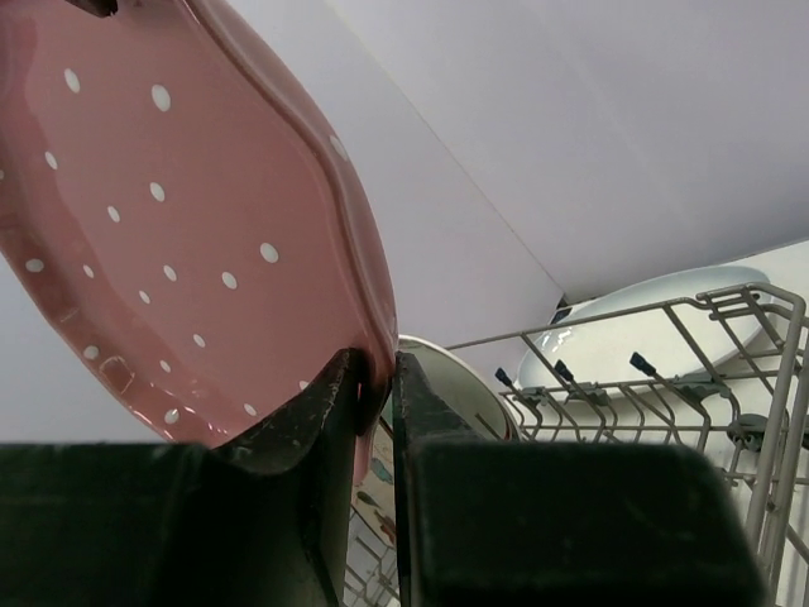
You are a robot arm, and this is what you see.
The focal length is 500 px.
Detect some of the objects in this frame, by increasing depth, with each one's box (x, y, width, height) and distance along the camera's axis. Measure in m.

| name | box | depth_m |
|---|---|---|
| metal dish rack | [447, 283, 362, 324] | 0.396 |
| metal dish rack | [343, 507, 56, 100] | 0.578 |
| white oval plate | [517, 266, 253, 122] | 0.638 |

